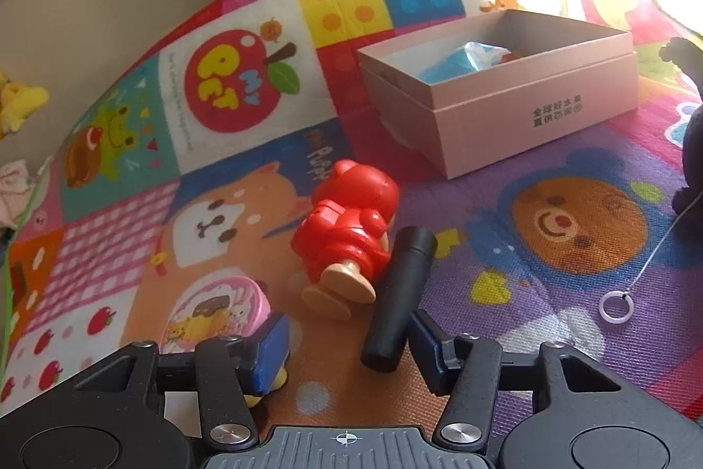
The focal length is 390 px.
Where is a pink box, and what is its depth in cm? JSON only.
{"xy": [574, 74], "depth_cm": 23.2}
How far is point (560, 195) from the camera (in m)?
0.21
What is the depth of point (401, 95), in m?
0.28
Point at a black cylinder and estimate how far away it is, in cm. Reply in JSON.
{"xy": [406, 275], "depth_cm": 16.9}
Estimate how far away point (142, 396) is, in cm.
6.9
